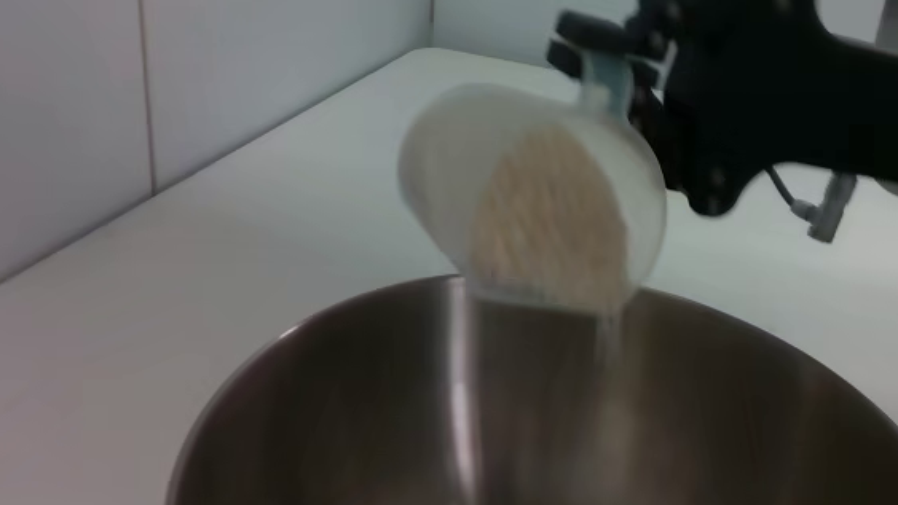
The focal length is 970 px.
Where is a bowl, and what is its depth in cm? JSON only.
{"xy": [382, 438], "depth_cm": 36.2}
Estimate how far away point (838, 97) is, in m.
0.338
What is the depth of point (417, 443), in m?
0.371
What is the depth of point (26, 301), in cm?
49.6
